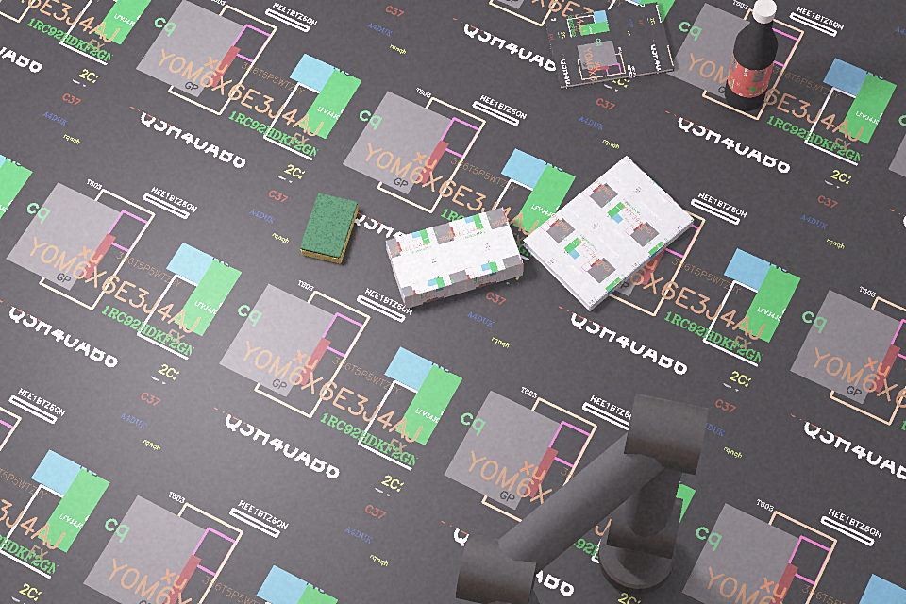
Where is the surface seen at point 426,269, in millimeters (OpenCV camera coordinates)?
(-37, -45, 2665)

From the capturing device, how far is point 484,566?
214.7 centimetres

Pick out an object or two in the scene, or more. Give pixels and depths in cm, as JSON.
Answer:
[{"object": "sponge", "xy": [328, 227], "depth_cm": 271.1}]

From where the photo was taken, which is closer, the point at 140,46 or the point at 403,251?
the point at 403,251

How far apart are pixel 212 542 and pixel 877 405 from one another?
3.017 feet

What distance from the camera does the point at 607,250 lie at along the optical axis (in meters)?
2.697

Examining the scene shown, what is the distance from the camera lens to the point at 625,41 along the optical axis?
2846 mm

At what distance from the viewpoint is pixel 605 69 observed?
2827 mm

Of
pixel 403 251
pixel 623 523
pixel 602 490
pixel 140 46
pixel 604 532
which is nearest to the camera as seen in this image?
pixel 602 490

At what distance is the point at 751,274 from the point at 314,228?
62.1 centimetres

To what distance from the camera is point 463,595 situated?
216.2 cm

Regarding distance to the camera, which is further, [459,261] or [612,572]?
[459,261]

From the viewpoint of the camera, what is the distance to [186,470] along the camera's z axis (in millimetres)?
2591

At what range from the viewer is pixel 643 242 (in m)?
2.702

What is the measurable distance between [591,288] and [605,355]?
0.098 m

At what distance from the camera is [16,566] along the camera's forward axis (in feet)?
8.331

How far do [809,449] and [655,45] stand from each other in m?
0.660

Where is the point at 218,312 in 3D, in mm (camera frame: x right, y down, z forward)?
(-329, 15, 2686)
